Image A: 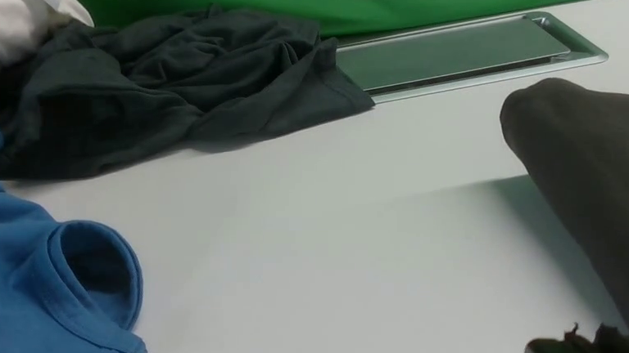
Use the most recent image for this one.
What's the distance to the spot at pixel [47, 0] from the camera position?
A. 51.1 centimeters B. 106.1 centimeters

A

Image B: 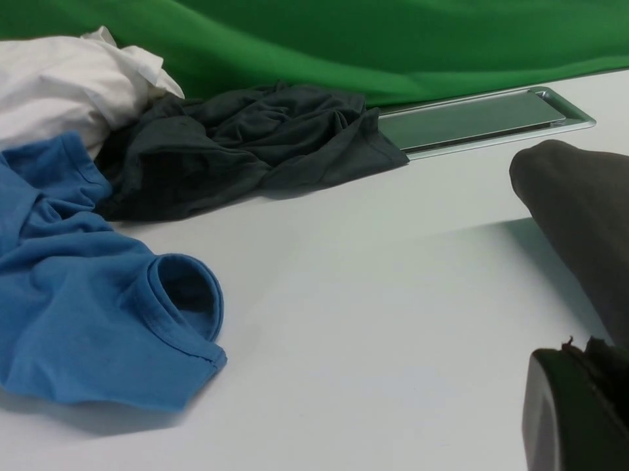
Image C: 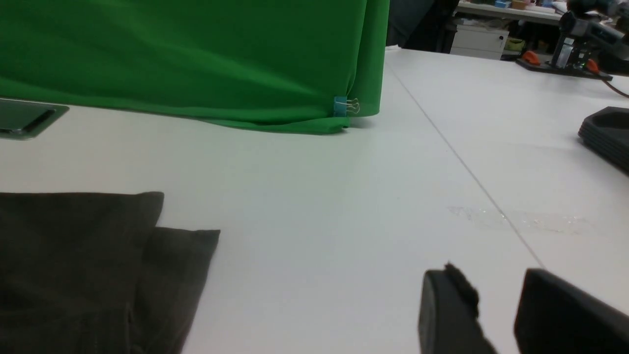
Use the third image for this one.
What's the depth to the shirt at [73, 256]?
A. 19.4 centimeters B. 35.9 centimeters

B

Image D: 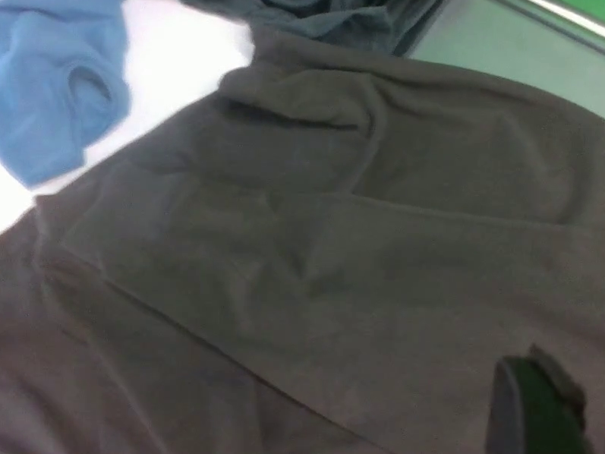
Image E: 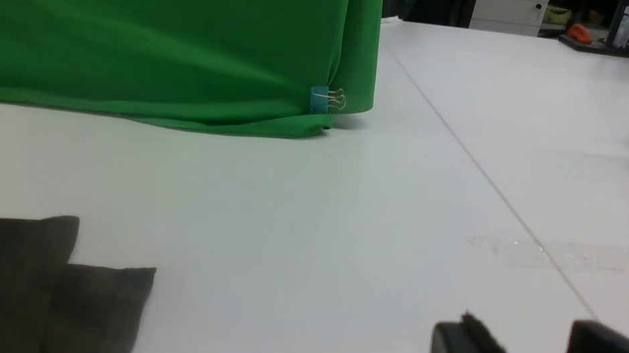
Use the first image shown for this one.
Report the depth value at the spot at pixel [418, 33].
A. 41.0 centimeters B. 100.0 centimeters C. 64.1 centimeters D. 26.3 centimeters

C

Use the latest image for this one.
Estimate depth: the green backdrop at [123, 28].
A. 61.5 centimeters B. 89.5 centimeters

A

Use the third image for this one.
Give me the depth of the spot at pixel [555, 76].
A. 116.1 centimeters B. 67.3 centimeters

A

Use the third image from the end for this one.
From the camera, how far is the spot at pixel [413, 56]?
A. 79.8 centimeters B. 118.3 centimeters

B

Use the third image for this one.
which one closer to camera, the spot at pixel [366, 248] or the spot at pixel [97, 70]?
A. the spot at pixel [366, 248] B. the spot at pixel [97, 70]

A

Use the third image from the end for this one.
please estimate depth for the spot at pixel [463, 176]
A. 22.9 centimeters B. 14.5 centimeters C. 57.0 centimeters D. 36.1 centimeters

C

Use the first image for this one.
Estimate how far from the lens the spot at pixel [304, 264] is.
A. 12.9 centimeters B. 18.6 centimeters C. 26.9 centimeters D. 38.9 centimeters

D

